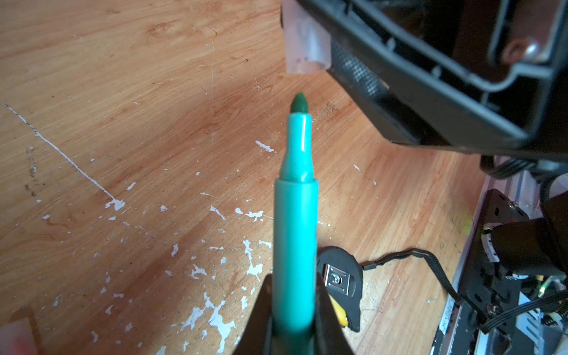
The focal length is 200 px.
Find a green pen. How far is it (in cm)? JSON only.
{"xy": [296, 186], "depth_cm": 6.4}
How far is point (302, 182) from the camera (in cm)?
6.6
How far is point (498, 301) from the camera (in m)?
0.254
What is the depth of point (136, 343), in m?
0.171
